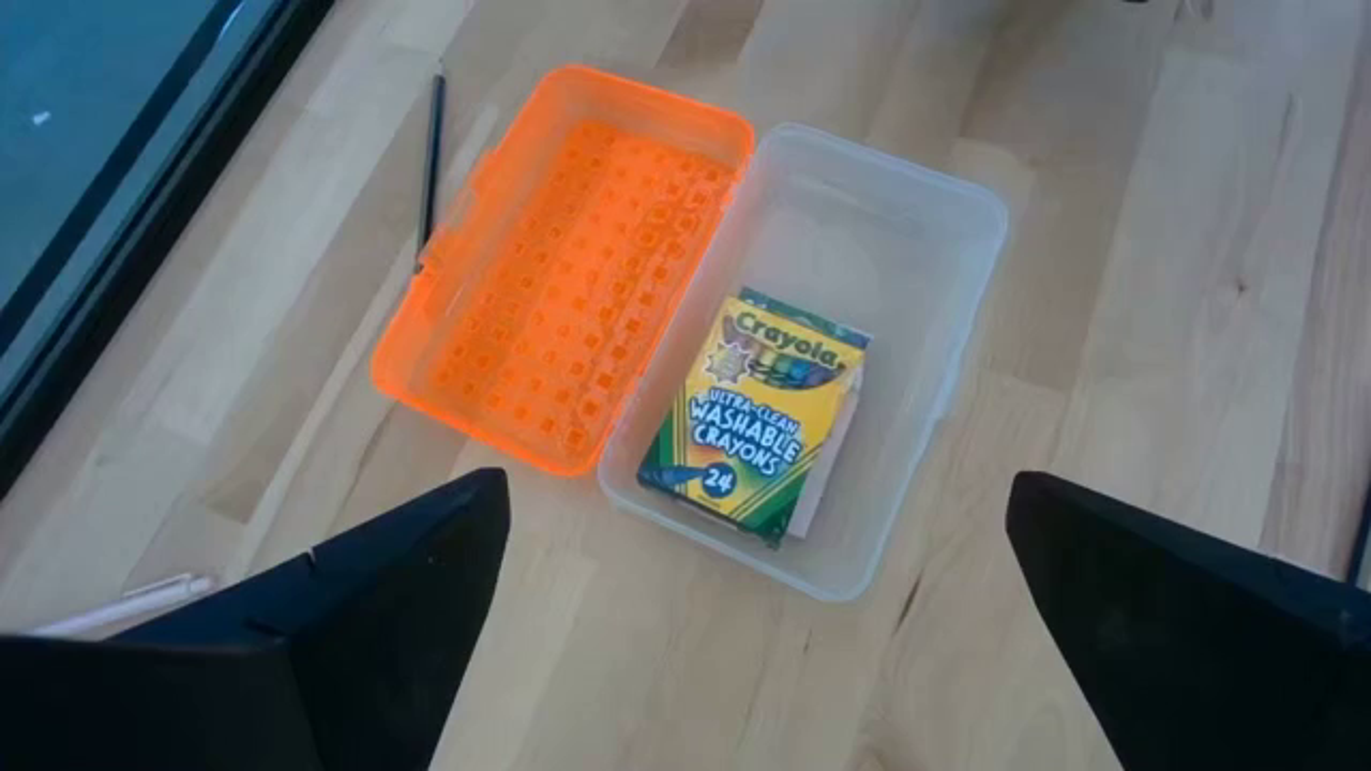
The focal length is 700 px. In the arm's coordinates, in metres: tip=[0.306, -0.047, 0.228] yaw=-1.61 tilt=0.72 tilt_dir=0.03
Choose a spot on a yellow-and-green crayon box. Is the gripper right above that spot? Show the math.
Yellow-and-green crayon box: at (750, 437)
Where the gripper would land: (746, 613)
Error right in the image ≈ 0.004 m
Error up in the image ≈ 0.072 m
Image right, in the arm's axes = (cos(yaw), sin(yaw)) = (cos(-1.61), sin(-1.61)) = (-0.039, -0.999)
Image up, in the arm's axes = (-sin(yaw), cos(yaw)) = (0.999, -0.039)
Move = error right × image right + error up × image up = 0.004 × (-0.039, -0.999) + 0.072 × (0.999, -0.039) = (0.072, -0.007) m
New position = tip + move = (0.306, -0.047) + (0.072, -0.007) = (0.378, -0.054) m
Distance to move = √(0.072² + (-0.007)²) = 0.072 m
Lined up (within 0.02 m)? 0.072 ≥ 0.02, so no
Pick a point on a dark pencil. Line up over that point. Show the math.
Dark pencil: at (440, 82)
Where the gripper would land: (746, 613)
Error right in the image ≈ -0.187 m
Error up in the image ≈ 0.330 m
Image right, in the arm's axes = (cos(yaw), sin(yaw)) = (cos(-1.61), sin(-1.61)) = (-0.039, -0.999)
Image up, in the arm's axes = (-sin(yaw), cos(yaw)) = (0.999, -0.039)
Move = error right × image right + error up × image up = -0.187 × (-0.039, -0.999) + 0.330 × (0.999, -0.039) = (0.337, 0.174) m
New position = tip + move = (0.306, -0.047) + (0.337, 0.174) = (0.643, 0.127) m
Distance to move = √(0.337² + 0.174²) = 0.379 m
Lined up to begin with (within 0.02 m)? 0.379 ≥ 0.02, so no
